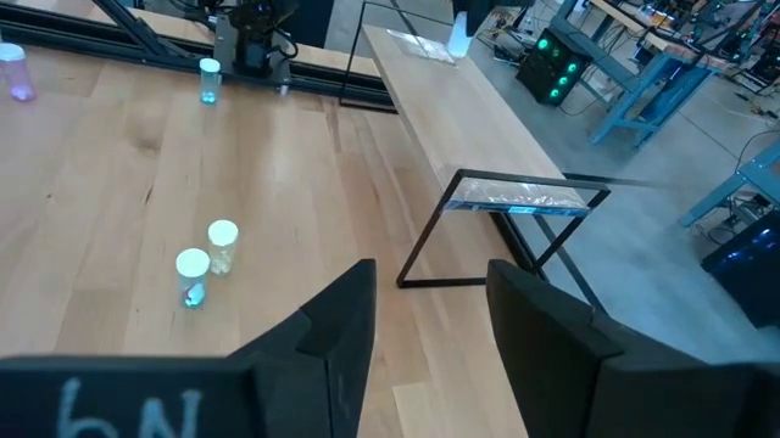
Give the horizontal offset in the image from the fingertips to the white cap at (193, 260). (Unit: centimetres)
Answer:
left by 18.4
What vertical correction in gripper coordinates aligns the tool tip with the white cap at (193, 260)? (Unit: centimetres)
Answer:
down by 10.4
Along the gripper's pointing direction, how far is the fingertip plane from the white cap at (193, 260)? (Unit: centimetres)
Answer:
21.2
